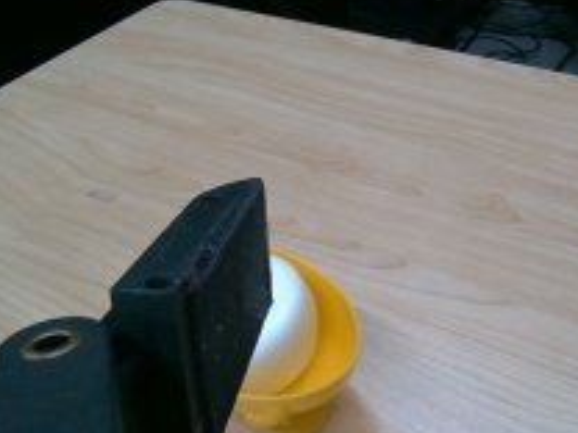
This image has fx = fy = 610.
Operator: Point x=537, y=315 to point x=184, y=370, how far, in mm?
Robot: 269 mm
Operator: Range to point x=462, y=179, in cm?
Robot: 38.8 cm
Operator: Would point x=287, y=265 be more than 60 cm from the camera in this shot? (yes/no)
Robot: No
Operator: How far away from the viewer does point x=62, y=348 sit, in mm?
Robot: 72 mm
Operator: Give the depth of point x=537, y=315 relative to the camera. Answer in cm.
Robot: 30.0 cm
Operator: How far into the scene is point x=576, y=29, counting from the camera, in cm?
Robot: 166.9 cm
